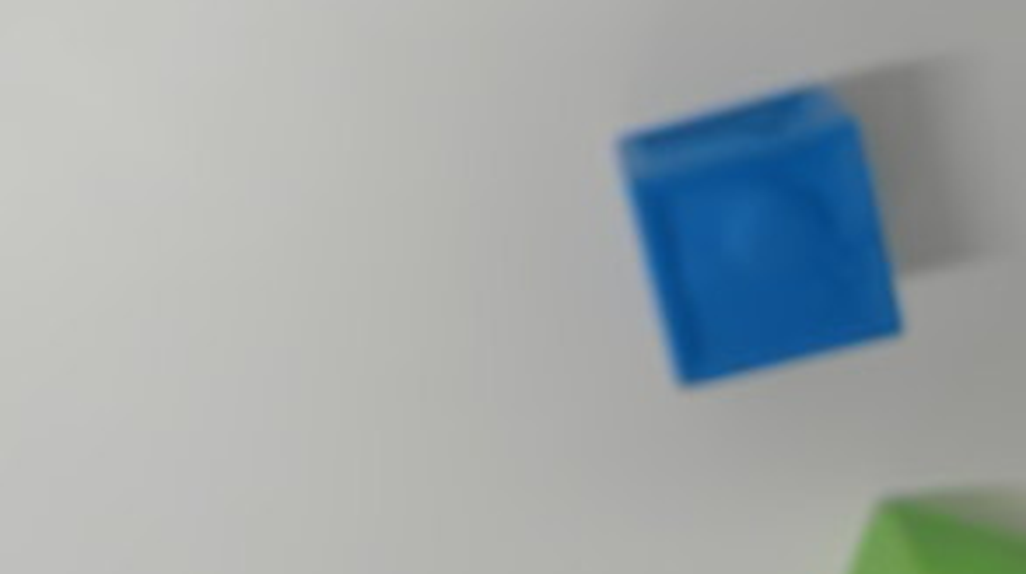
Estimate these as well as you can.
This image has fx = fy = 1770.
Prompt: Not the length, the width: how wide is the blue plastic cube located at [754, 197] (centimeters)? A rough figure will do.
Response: 6

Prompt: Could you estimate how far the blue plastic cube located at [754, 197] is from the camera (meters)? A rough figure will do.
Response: 0.41

